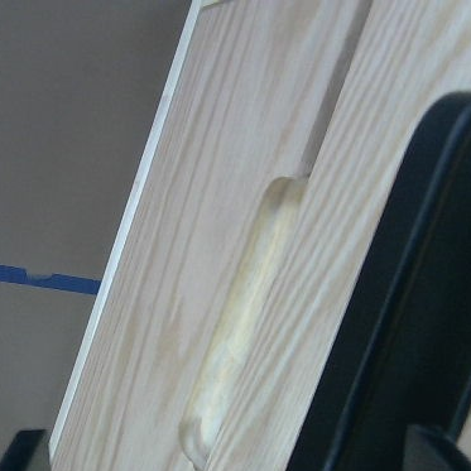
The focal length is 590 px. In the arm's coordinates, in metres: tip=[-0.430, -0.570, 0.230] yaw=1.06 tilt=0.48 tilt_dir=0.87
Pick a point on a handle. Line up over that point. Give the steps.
Handle: at (400, 354)
Going straight down, the gripper lands at: (36, 270)
Gap right in the picture ≈ 0.036 m
Gap up in the picture ≈ 0.027 m (measured parallel to the ground, though from here the point appears below the landing spot)
Picture right, in the arm's axes = (cos(yaw), sin(yaw)) = (cos(1.06), sin(1.06)) = (0.489, 0.872)
Picture up, in the arm's axes = (-sin(yaw), cos(yaw)) = (-0.872, 0.489)
Move = gap right × picture right + gap up × picture up = 0.036 × (0.489, 0.872) + 0.027 × (-0.872, 0.489) = (-0.006, 0.045) m
New position = tip + move = (-0.430, -0.570) + (-0.006, 0.045) = (-0.436, -0.525) m
Length of the move = √((-0.006)² + 0.045²) = 0.045 m
Already lined up (within 0.02 m)? 0.045 ≥ 0.02, so no
